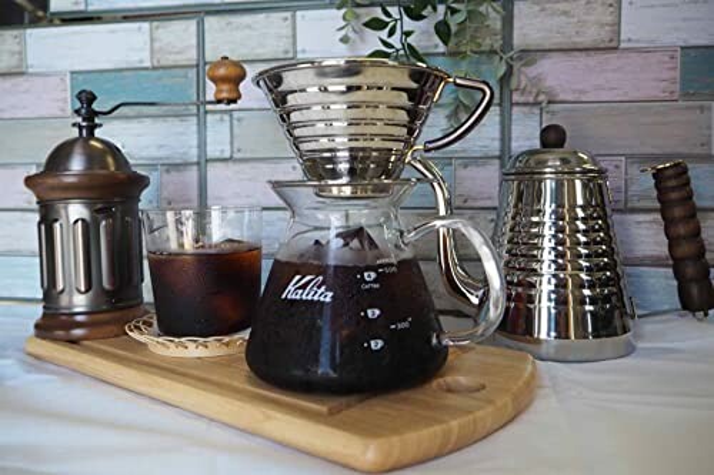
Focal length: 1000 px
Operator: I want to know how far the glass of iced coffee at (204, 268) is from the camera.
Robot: The camera is 643 millimeters from the glass of iced coffee at (204, 268).
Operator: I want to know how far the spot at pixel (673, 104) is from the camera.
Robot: The camera is 768 millimeters from the spot at pixel (673, 104).
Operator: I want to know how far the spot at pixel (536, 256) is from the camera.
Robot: The camera is 643 millimeters from the spot at pixel (536, 256).
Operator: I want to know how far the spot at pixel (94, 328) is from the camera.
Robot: The camera is 662 millimeters from the spot at pixel (94, 328).
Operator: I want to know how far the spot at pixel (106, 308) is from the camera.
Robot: The camera is 672 millimeters from the spot at pixel (106, 308).
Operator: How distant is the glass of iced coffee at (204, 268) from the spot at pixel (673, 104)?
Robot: It comes to 383 millimeters.
